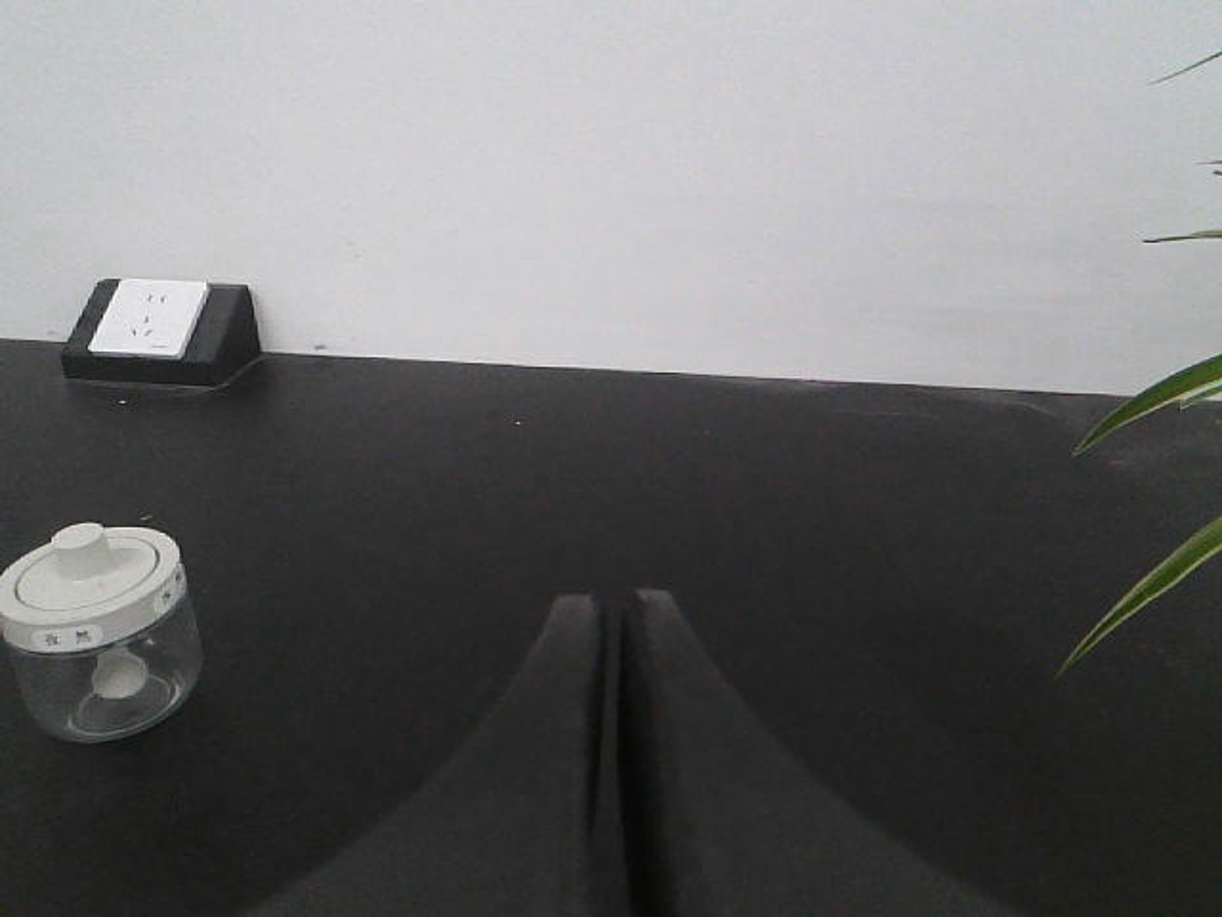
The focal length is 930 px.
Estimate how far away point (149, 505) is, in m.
0.66
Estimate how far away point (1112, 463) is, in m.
0.74
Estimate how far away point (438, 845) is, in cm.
6.8
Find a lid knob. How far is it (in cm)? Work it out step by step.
Position in the image: (83, 553)
Endpoints: (75, 526), (90, 578)
Size in pixels = √((90 - 75)² + (578 - 526)²) = 54 px
Real size ≈ 2.6 cm
Distance from the camera = focal length · real size / size in pixels = 930 · 2.6 / 54 = 44.8 cm
